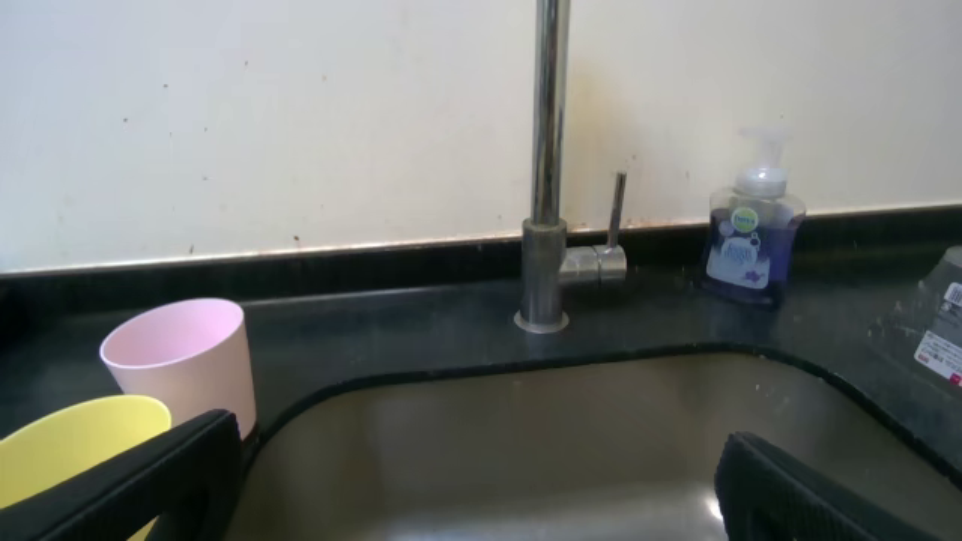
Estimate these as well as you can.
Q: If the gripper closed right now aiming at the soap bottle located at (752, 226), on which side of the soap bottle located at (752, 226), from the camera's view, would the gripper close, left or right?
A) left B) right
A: A
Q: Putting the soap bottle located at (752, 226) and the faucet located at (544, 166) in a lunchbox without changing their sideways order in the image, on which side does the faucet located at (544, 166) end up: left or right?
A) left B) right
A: A
